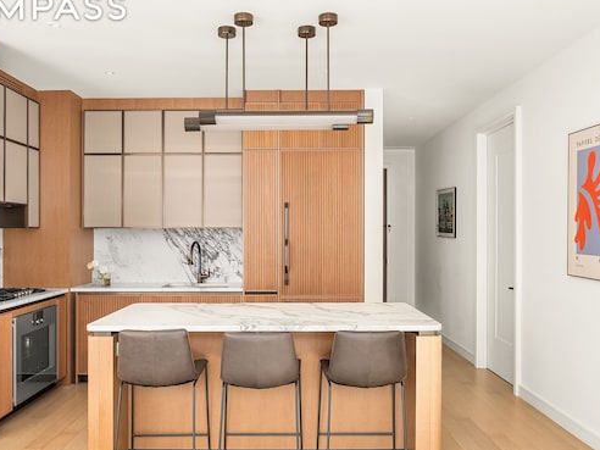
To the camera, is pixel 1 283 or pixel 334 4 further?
pixel 1 283

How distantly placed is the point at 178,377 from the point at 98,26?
7.39 ft

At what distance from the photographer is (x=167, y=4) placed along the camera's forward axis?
3154 mm

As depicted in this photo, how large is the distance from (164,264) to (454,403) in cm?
319

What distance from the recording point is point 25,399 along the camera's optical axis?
4.20 metres

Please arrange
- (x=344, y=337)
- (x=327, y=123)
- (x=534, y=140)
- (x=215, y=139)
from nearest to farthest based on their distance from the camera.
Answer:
1. (x=344, y=337)
2. (x=327, y=123)
3. (x=534, y=140)
4. (x=215, y=139)

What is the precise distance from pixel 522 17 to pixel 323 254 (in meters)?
2.46

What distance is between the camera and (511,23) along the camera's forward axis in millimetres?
3432

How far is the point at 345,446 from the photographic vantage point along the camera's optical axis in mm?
3278

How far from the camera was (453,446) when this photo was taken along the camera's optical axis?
357 cm

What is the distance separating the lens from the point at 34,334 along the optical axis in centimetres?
436

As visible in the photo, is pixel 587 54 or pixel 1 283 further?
pixel 1 283

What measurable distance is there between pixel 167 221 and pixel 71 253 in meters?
0.93

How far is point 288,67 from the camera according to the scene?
431 centimetres

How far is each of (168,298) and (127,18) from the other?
2573mm

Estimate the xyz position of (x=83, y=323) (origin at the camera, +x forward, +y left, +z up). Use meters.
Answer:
(5.05, 2.03, -0.93)

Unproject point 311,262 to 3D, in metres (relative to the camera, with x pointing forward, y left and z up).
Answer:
(4.87, -0.10, -0.34)

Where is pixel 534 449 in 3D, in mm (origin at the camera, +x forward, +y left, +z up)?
(3526, -1541, -1473)

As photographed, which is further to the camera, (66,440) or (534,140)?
(534,140)

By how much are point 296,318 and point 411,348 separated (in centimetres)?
70

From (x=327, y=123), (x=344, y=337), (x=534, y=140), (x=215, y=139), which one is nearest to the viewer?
(x=344, y=337)

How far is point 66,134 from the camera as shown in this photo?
16.5 feet

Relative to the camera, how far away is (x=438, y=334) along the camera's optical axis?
3081 millimetres
